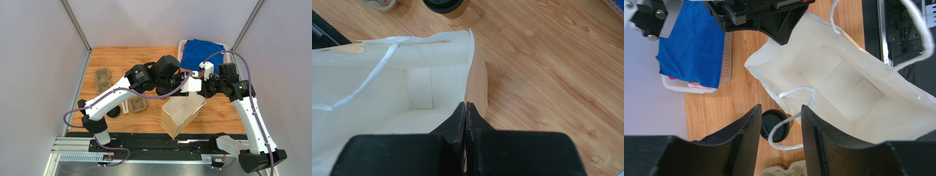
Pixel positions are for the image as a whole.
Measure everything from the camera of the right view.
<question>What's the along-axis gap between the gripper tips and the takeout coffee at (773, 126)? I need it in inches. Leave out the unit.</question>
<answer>4.3</answer>
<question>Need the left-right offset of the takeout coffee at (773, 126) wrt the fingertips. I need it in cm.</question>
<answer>2.3 to the left</answer>
